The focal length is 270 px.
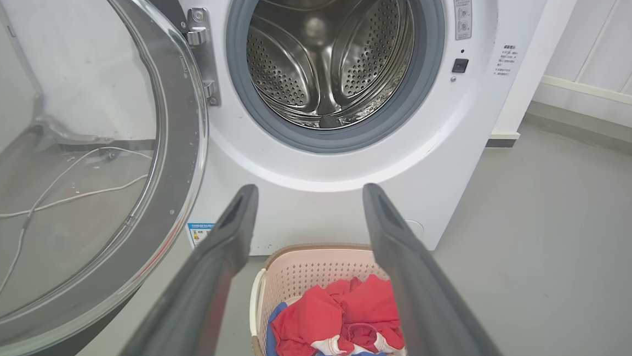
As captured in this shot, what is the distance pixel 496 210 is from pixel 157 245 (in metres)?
0.98

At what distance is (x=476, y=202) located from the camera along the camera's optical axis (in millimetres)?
921

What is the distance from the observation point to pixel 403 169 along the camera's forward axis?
21.02 inches

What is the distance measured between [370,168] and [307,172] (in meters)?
0.13

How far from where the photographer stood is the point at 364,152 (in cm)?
52.4

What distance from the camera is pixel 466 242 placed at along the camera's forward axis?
0.77 meters

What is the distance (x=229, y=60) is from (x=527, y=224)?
38.07 inches

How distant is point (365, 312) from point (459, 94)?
1.382 ft

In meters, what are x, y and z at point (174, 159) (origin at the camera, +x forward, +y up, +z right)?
(0.320, 0.022, -0.170)

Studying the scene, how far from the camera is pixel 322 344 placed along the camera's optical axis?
401 mm

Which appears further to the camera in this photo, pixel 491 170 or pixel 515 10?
pixel 491 170

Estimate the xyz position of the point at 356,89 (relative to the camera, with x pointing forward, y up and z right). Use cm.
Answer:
(82.5, 27.2, 12.4)

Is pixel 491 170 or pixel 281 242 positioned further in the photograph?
pixel 491 170

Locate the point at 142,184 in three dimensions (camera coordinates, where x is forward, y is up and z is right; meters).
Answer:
(0.313, -0.007, -0.205)

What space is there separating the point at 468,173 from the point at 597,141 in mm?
1425

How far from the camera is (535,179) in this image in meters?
1.04

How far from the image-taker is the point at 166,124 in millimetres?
304

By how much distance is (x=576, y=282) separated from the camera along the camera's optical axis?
671mm

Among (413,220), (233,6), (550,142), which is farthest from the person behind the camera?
(550,142)

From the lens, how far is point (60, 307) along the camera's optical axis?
22.0 centimetres

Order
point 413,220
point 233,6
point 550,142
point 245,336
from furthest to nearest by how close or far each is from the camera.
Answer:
point 550,142 → point 413,220 → point 245,336 → point 233,6

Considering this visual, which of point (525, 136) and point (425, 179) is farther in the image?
point (525, 136)

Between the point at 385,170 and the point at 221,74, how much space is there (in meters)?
0.35
